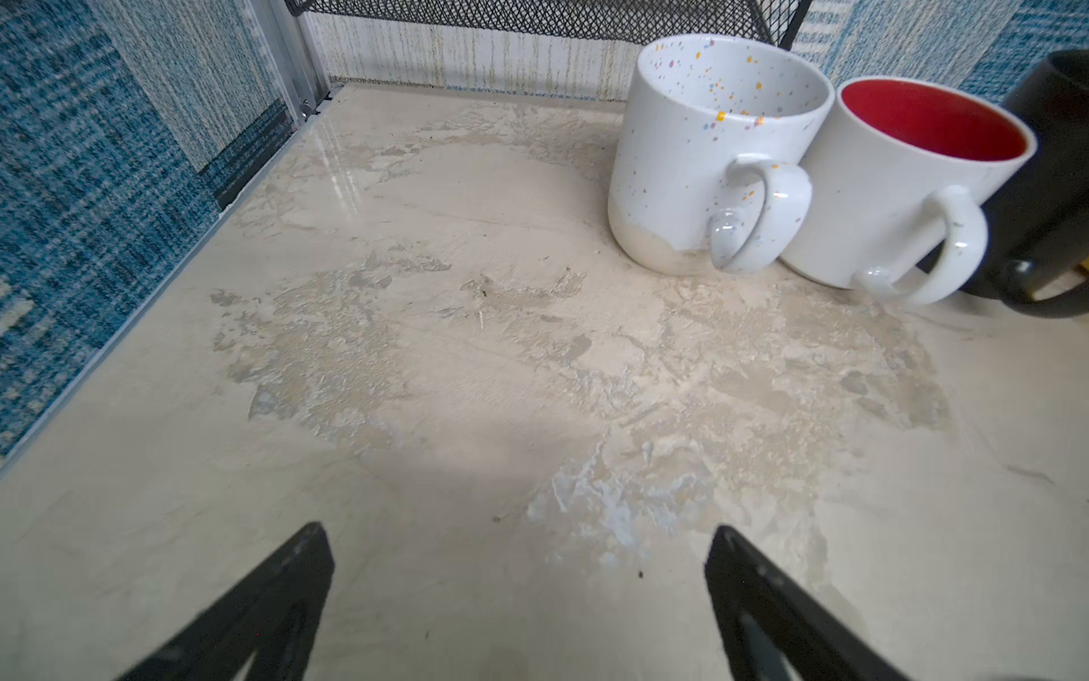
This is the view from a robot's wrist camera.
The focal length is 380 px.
**Quick check: width of the mug at (724,81), in inches?**
3.5

**In this picture, how far from the camera is the mug at (724,81), in inches?**
8.5

**What depth does the camera see the handle at (966,223) at, in inches?**
6.4

